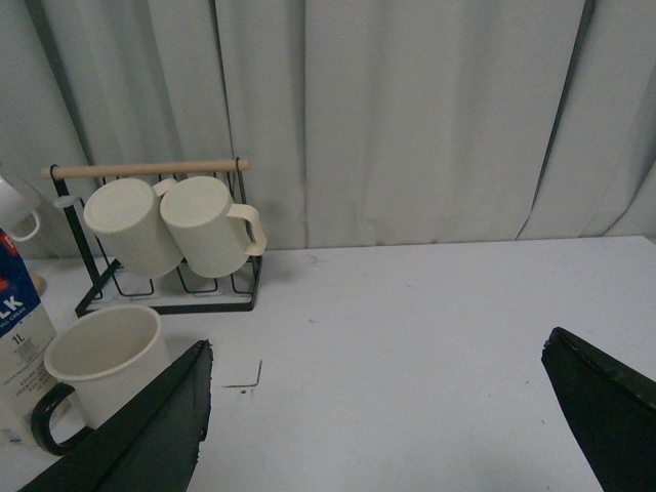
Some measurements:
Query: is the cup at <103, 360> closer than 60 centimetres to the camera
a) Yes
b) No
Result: a) Yes
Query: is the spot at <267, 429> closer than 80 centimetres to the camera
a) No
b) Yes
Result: b) Yes
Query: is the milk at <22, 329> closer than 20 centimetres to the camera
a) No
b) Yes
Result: a) No
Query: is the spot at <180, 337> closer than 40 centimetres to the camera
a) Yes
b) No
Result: b) No
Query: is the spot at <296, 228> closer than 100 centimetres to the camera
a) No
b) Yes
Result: b) Yes
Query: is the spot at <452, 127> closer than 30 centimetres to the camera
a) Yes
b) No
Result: b) No
